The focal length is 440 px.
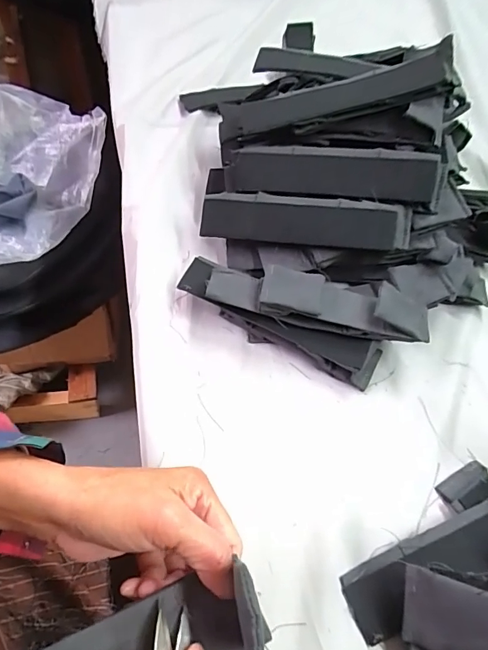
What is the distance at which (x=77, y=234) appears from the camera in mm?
874

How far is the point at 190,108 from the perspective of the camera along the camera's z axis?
65.4 cm

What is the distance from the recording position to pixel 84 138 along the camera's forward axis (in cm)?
86.1

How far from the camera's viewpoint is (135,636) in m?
0.20

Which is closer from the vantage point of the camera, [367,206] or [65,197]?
[367,206]

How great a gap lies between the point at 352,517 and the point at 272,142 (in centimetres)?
36.6

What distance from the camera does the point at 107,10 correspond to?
868 millimetres

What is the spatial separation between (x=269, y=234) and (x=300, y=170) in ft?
0.23

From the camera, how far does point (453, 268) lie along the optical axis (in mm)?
464

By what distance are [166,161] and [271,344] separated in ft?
1.02

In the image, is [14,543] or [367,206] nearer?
[14,543]

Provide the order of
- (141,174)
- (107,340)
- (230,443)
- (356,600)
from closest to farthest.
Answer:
(356,600), (230,443), (141,174), (107,340)

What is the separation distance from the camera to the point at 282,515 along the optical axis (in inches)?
12.84

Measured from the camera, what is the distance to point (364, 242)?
0.44 m

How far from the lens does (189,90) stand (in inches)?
27.01

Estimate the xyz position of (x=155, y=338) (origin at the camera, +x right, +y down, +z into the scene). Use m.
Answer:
(-0.085, 0.014, 0.409)

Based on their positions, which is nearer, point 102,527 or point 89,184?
point 102,527

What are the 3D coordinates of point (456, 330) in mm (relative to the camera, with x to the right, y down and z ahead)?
(211, 8, 467)

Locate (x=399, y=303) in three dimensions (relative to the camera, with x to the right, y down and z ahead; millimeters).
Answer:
(136, -17, 410)

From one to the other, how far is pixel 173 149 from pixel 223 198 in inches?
7.19

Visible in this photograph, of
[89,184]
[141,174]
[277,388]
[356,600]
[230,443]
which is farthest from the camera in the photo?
[89,184]

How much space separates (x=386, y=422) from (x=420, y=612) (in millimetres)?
153

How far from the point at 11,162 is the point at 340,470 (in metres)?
0.91
